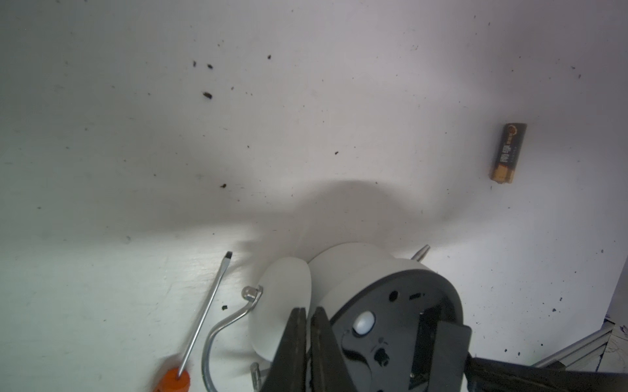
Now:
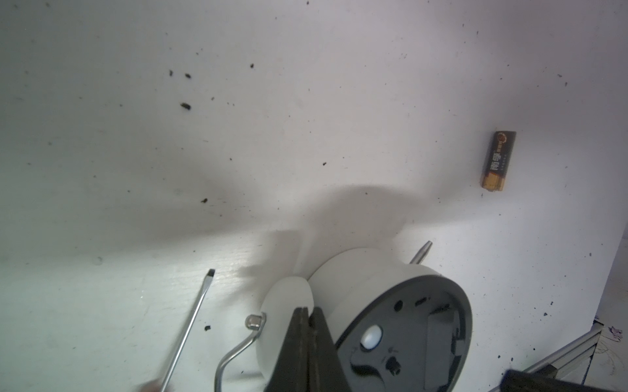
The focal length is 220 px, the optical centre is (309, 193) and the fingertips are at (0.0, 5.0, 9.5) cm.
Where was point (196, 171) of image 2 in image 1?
[216, 158]
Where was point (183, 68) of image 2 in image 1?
[205, 59]
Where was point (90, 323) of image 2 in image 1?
[119, 298]
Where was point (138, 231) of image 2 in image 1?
[163, 213]
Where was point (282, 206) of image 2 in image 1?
[296, 193]
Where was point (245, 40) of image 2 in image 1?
[264, 32]
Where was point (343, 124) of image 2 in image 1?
[355, 114]
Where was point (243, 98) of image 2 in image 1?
[261, 88]
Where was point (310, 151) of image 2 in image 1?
[323, 140]
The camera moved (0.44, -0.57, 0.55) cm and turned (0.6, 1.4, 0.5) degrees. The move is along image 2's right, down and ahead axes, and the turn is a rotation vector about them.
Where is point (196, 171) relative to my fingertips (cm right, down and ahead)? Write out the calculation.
Same point in image 1: (216, 158)
Lens distortion: small
Corrected for the turn = (216, 158) rotated by (-0.6, -1.4, -0.5) degrees = (209, 161)
Disparity in x = 209 − 196 = 13 px
Pixels from centre = 209 − 309 = -100 px
Depth = (focal length × move right − pixels from centre × move ahead) / disparity = (220 × 0.44 − (-100) × 0.55) / 13 = (96.8 − (-55)) / 13 = 151.8 / 13 = 11.7 cm
Right of the camera = (x − centre x) × depth / focal length = (196 − 309) × 11.7 / 220 = -6.0 cm
Down from the camera = (y − centre y) × depth / focal length = (171 − 193) × 11.7 / 220 = -1.2 cm
Offset = (right, down, depth) − fingertips = (-6.0, -1.2, 11.7) − (0.0, 5.0, 9.5) = (-6.0, -6.2, 2.2) cm
Between the fingers? no
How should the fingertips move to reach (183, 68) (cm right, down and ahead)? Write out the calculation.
Same point in image 1: (205, 59)
Lens distortion: small
Corrected for the turn = (205, 59) rotated by (-0.6, -1.4, -0.5) degrees = (198, 61)
Disparity in x = 198 − 183 = 15 px
Pixels from centre = 198 − 309 = -111 px
Depth = (focal length × move right − pixels from centre × move ahead) / disparity = (220 × 0.44 − (-111) × 0.55) / 15 = (96.8 − (-61.05)) / 15 = 157.85 / 15 = 10.5 cm
Right of the camera ≈ -6.0 cm
Down from the camera ≈ -5.6 cm
Offset = (right, down, depth) − fingertips = (-6.0, -5.6, 10.5) − (0.0, 5.0, 9.5) = (-6.0, -10.6, 1.0) cm
Between the fingers? no
